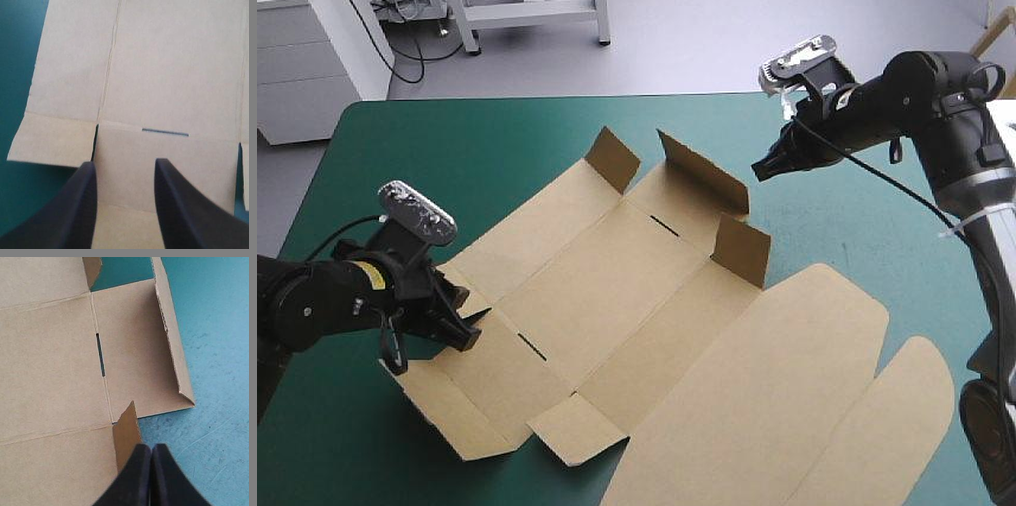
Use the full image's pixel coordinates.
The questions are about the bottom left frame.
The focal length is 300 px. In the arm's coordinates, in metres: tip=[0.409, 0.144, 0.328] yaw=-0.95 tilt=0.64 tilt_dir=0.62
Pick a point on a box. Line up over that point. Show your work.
Box: pixel (25, 357)
Spot straight below the gripper: (145, 470)
Error right in the image ≈ -0.157 m
Error up in the image ≈ 0.137 m
Image right, in the arm's axes = (cos(yaw), sin(yaw)) = (cos(-0.95), sin(-0.95)) = (0.582, -0.813)
Image up, in the arm's axes = (-sin(yaw), cos(yaw)) = (0.813, 0.582)
Move = error right * image right + error up * image up = -0.157 * (0.582, -0.813) + 0.137 * (0.813, 0.582) = (0.020, 0.207) m
Goal = tip + move = (0.409, 0.144) + (0.020, 0.207) = (0.429, 0.351) m
Distance to move = sqrt(0.020^2 + 0.207^2) = 0.208 m
Lined up before the move (within 0.02 m)? 0.208 >= 0.02, so no
